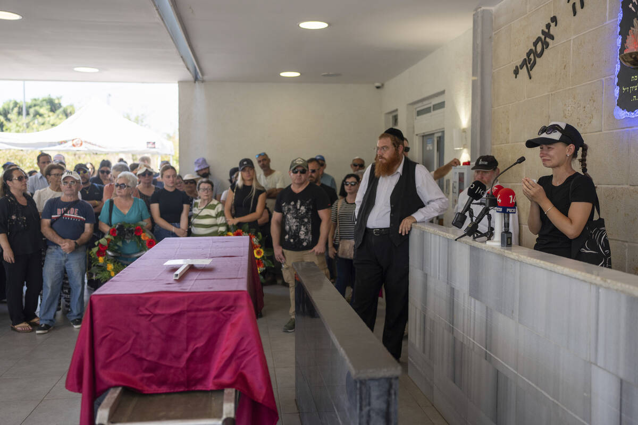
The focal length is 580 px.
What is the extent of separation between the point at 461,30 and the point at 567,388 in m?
5.20

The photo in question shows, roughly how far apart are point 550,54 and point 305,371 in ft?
10.7

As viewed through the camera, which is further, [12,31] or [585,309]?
[12,31]

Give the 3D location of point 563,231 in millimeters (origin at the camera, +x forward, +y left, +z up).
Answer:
(2938, -1240, -99)

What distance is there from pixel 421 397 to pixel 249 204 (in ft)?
11.9

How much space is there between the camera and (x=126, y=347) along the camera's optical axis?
243 centimetres

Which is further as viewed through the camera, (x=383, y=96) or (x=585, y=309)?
(x=383, y=96)

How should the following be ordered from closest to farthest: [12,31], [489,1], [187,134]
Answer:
[489,1]
[12,31]
[187,134]

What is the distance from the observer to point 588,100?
13.7 ft

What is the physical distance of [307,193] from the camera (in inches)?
220

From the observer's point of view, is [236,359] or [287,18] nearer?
[236,359]

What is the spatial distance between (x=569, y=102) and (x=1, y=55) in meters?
7.26

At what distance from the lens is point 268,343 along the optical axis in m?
5.15

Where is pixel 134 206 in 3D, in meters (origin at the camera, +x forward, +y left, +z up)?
(6.14, 1.96, 0.06)

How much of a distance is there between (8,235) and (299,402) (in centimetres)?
359

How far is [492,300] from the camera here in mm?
2766

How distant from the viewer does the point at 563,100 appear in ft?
14.8

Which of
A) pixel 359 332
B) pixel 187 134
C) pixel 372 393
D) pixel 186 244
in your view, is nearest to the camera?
pixel 372 393

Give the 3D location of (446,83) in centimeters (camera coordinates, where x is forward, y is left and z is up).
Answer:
(721, -159, 161)

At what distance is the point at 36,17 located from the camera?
586 centimetres

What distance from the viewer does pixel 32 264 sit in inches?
226

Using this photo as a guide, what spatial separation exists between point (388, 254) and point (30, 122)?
37085 mm

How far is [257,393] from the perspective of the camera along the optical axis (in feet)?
7.88
